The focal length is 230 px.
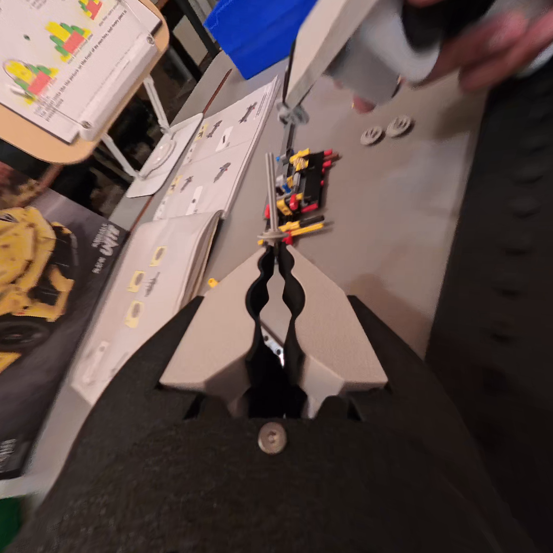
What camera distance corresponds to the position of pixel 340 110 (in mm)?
267

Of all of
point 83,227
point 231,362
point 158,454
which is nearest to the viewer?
point 158,454

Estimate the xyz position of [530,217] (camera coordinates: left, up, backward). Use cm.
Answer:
(-12.6, 2.9, -11.5)

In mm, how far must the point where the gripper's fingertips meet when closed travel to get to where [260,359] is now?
82

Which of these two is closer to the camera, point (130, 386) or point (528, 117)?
point (130, 386)

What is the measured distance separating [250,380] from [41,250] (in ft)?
1.45

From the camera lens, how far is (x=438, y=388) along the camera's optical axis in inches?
2.48

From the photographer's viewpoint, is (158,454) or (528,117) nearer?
(158,454)

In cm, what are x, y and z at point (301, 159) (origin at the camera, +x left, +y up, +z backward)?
(-2.7, 12.5, -24.7)

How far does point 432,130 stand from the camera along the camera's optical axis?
0.19 meters

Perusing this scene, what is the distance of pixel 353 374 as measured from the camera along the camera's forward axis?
0.218ft

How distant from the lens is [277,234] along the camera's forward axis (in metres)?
0.13

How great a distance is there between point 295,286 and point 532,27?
0.18 meters

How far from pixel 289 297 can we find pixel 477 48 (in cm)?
16.9

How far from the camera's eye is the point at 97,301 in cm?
39.3

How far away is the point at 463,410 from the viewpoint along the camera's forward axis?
9.9 centimetres

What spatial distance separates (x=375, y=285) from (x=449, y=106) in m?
0.17

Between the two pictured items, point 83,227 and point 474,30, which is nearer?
point 474,30

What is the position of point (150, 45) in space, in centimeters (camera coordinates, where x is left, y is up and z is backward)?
(21.2, 38.9, -39.0)

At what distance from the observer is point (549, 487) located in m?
0.08

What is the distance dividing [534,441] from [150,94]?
68.0 centimetres

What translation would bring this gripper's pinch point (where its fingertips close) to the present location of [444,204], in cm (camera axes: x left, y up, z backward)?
(-11.6, 3.5, -0.8)

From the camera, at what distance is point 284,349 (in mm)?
167

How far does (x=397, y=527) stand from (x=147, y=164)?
2.345ft

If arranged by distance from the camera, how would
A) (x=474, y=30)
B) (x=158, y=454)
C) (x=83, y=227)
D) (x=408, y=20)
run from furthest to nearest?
(x=83, y=227) → (x=474, y=30) → (x=408, y=20) → (x=158, y=454)

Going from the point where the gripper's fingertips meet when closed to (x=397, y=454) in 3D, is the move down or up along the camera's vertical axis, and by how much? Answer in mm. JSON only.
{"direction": "down", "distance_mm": 51}

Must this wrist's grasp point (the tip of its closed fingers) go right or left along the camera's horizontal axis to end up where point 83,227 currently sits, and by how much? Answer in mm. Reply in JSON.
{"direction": "left", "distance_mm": 325}
